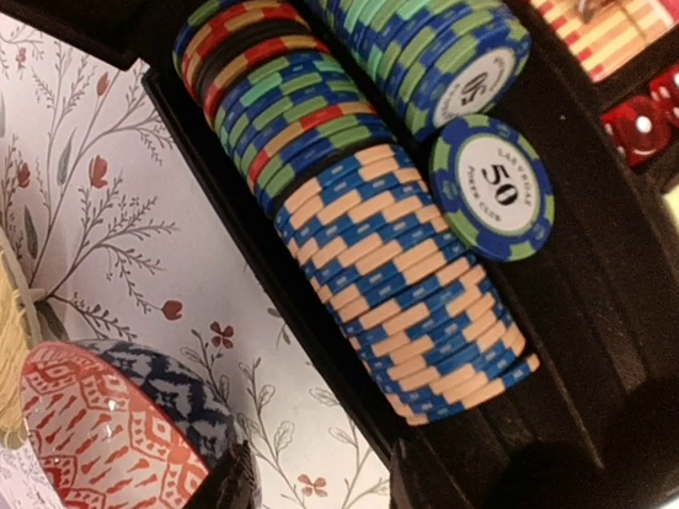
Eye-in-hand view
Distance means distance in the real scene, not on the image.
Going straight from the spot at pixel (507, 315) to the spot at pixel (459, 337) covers 0.7 inches.
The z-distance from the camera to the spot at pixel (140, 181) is 6.4 inches.
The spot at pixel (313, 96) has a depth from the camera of 3.6 inches.
